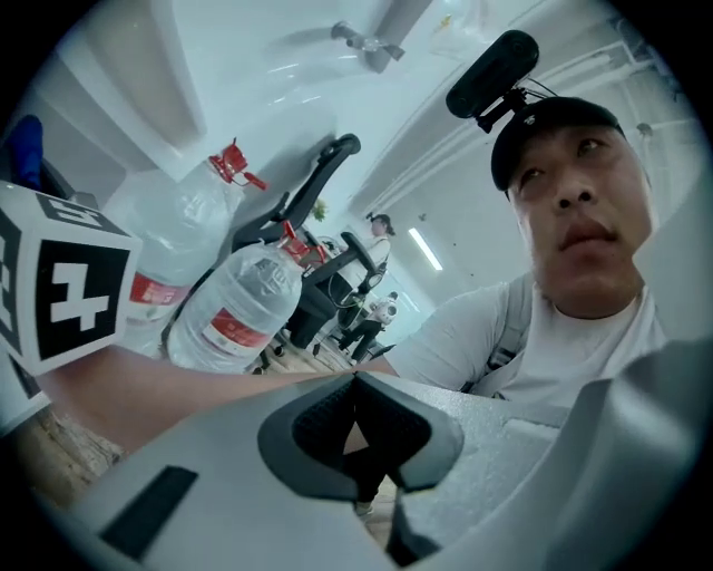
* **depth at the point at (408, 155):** 214 cm
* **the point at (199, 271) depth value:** 28 cm
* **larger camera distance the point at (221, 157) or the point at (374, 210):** the point at (374, 210)
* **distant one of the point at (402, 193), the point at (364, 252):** the point at (402, 193)
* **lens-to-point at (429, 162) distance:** 197 cm
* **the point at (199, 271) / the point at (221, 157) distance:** 24 cm
